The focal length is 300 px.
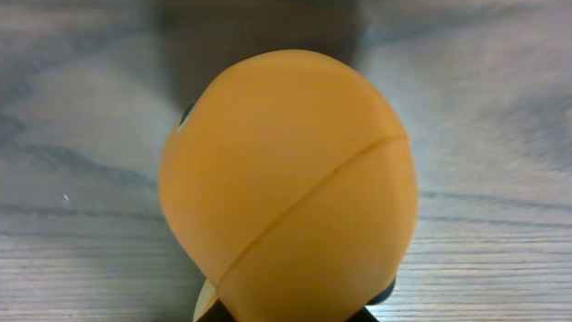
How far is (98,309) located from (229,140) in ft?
0.524

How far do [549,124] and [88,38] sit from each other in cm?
16.1

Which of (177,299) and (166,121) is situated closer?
(166,121)

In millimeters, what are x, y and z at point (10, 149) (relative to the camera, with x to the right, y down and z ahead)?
(-102, -4, 108)

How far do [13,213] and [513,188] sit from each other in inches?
8.42

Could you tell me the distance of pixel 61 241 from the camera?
0.135m

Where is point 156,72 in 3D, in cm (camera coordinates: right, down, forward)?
(-4.1, -2.9, 9.5)

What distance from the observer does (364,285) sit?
2.67 inches

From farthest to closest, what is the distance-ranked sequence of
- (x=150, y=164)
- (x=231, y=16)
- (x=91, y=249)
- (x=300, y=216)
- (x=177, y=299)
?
(x=177, y=299)
(x=91, y=249)
(x=150, y=164)
(x=231, y=16)
(x=300, y=216)

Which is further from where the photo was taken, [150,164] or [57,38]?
[150,164]

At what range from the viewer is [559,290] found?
6.68 inches

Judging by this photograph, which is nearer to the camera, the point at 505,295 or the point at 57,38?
the point at 57,38

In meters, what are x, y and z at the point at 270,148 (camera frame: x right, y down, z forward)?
(-0.003, -0.003, 0.066)

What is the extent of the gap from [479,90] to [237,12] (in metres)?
0.085

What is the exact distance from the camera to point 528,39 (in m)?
0.093

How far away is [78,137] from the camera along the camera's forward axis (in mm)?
107

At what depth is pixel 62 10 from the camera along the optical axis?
8.4 centimetres

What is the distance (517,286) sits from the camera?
0.167 meters

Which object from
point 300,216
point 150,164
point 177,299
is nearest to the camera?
point 300,216

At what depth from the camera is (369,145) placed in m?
0.067

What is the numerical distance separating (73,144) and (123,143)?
0.018 m

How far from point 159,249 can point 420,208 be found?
4.75 inches

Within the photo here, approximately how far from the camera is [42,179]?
116 mm
